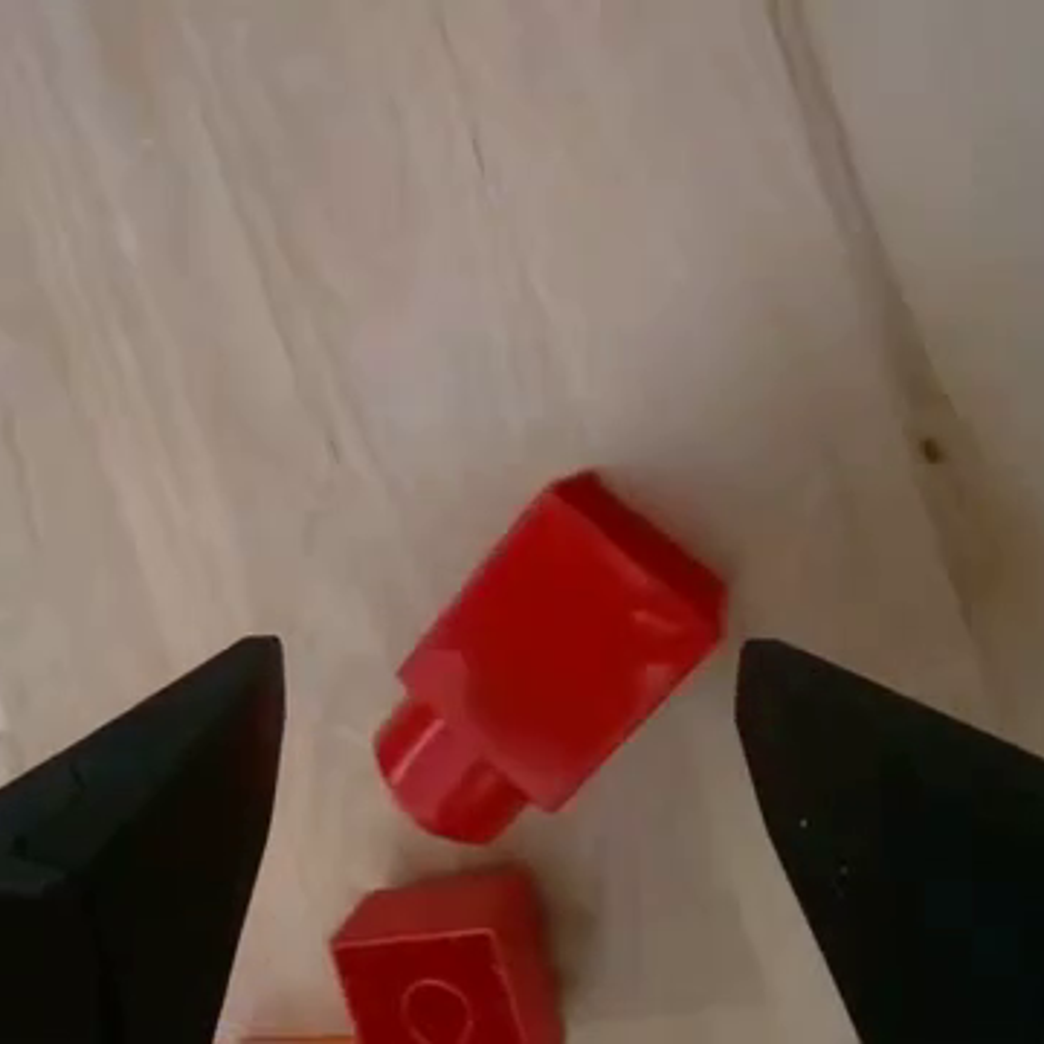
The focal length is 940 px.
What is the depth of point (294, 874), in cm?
18.2
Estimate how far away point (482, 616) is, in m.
0.136
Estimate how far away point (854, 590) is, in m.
0.146
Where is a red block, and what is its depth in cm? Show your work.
Position in the image: (436, 943)
Endpoints: (344, 988), (546, 952)
Size in the image = √((546 − 344)² + (988 − 952)²) = 205 px
Physical size ≈ 3.6 cm
Distance from the camera = focal length × physical size / size in the image = 940 × 3.6 / 205 = 16.5 cm
